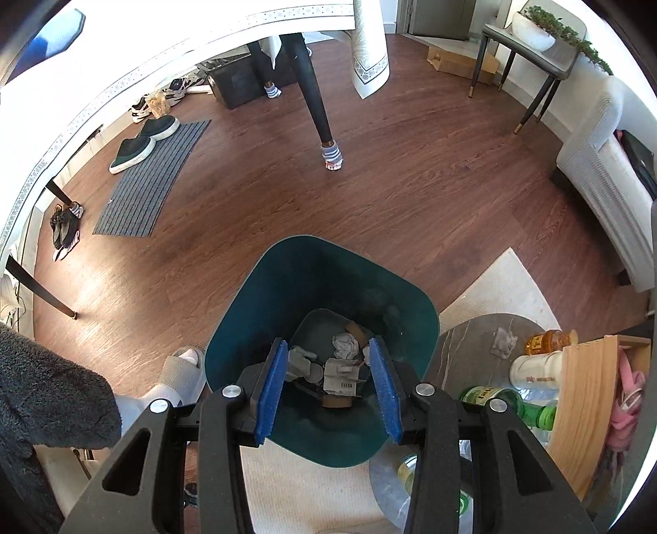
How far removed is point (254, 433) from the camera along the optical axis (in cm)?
6.1

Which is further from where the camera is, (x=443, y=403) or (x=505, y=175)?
(x=505, y=175)

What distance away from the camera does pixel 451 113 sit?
2.609 feet

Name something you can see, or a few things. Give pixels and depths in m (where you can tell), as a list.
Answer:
- dark green bin (288,279): 0.362 m
- white bottle (534,370): 0.287 m
- flattened carton (341,380): 0.466 m
- wooden box (591,407)
- green bottle (513,405)
- low round table (464,337): 0.388 m

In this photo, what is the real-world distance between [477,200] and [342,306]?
533 mm

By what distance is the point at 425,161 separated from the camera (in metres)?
0.69

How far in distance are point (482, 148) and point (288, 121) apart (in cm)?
72.4

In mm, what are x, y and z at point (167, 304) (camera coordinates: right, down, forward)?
(-428, 75, 571)

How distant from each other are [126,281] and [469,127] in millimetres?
1351

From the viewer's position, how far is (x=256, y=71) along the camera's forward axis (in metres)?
0.72

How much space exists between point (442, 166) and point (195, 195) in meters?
0.78

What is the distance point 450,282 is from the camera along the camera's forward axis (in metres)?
0.56

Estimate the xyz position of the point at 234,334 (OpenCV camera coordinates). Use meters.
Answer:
(-0.118, 0.073, 0.299)

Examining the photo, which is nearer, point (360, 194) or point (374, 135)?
point (360, 194)

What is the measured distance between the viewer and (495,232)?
0.60m

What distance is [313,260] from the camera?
0.34m

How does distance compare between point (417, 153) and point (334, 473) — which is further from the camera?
point (417, 153)

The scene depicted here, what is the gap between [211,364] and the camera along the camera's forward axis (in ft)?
0.83
